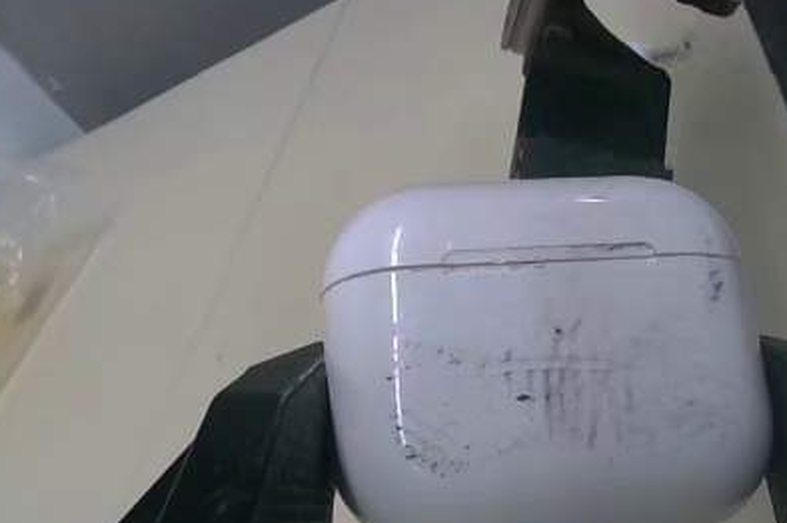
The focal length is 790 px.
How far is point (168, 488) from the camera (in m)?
0.068
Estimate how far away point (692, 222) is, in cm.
9.0
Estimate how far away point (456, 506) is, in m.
0.081
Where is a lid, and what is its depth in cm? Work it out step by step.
Position in the image: (554, 218)
Edge pixels: (339, 239), (716, 213)
Size in the image = √((716 − 339)² + (239 − 213)²) = 378 px
Physical size ≈ 4.4 cm
Depth = focal length × physical size ÷ size in the image = 790 × 4.4 ÷ 378 = 9.2 cm
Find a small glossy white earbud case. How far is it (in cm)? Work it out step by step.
Position in the image: (546, 372)
Edge pixels: (330, 383), (755, 342)
Size in the image = √((755 − 330)² + (383 − 342)²) = 427 px
Physical size ≈ 4.7 cm
Depth = focal length × physical size ÷ size in the image = 790 × 4.7 ÷ 427 = 8.7 cm
